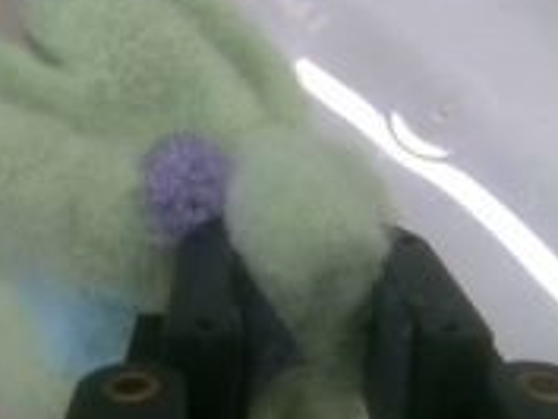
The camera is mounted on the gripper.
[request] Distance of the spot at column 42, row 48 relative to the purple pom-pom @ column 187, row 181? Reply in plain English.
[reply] The purple pom-pom @ column 187, row 181 and the spot at column 42, row 48 sit about 31 millimeters from each other.
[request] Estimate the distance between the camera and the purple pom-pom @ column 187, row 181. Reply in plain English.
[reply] In this image, the depth of the purple pom-pom @ column 187, row 181 is roughly 87 millimeters.
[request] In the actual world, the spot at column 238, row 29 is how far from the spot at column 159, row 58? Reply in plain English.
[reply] The direct distance between the spot at column 238, row 29 and the spot at column 159, row 58 works out to 22 millimeters.
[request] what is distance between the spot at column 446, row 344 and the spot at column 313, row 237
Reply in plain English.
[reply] The spot at column 313, row 237 lies at a distance from the spot at column 446, row 344 of about 21 millimeters.
